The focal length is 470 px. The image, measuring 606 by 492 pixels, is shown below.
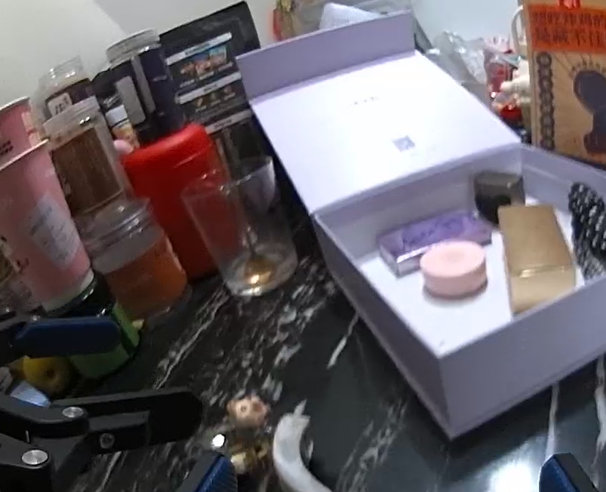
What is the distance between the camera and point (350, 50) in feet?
1.775

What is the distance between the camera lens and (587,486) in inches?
3.13

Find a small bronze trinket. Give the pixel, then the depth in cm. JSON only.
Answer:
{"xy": [246, 426], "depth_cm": 25.0}

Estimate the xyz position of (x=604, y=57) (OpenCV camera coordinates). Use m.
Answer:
(0.240, -0.173, 0.310)

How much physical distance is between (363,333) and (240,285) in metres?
0.142

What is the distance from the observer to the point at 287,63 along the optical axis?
528mm

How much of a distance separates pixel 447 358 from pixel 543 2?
0.330 m

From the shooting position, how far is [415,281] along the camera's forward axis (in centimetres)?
36.2

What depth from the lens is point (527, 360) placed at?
0.218m

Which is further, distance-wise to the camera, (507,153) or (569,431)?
(507,153)

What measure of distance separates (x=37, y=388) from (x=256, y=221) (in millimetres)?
264

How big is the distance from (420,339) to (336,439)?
85 mm

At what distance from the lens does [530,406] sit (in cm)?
22.4

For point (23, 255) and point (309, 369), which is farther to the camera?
point (23, 255)

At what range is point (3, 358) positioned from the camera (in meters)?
0.184

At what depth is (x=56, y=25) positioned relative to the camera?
492mm

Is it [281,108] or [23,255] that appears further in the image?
[281,108]

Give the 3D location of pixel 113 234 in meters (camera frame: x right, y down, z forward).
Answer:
(-0.175, -0.016, 0.406)
